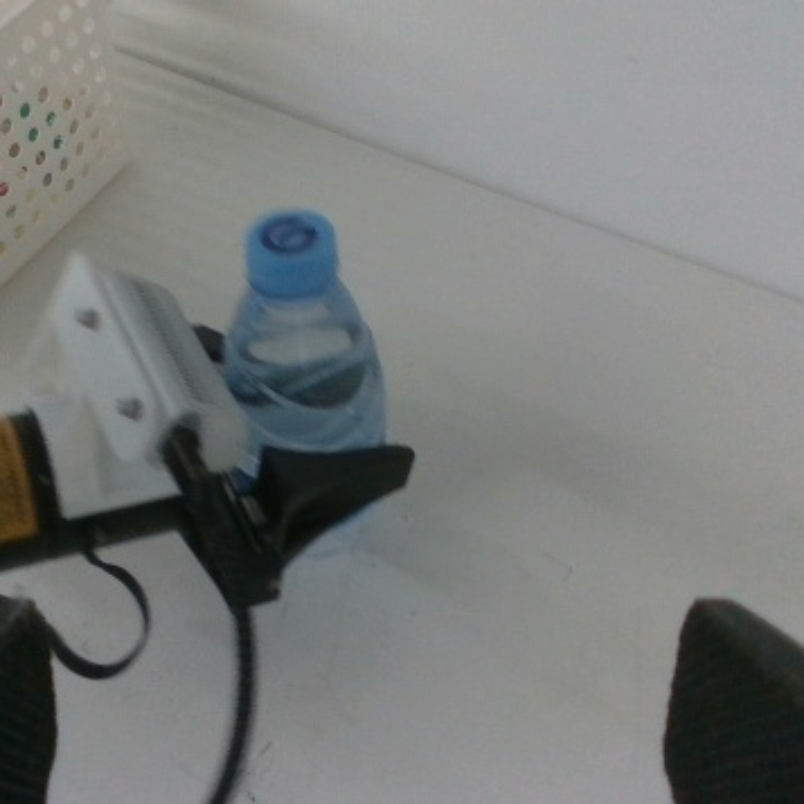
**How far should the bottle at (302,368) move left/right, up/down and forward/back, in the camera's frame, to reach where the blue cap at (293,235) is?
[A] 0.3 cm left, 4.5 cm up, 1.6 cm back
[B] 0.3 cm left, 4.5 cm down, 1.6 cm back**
A

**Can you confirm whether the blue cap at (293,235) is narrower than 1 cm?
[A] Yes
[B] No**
B

